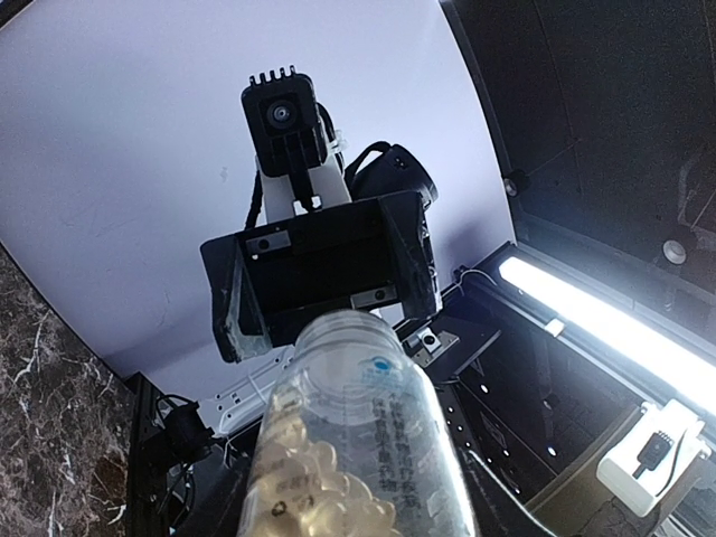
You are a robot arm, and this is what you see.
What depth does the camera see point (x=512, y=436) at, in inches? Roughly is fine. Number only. 217
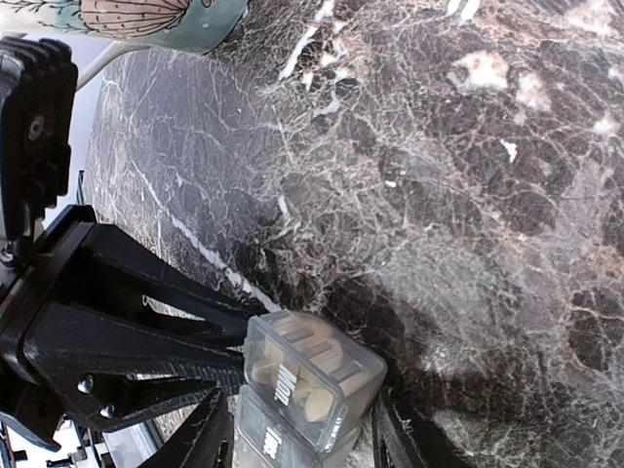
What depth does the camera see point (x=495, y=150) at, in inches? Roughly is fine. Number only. 3
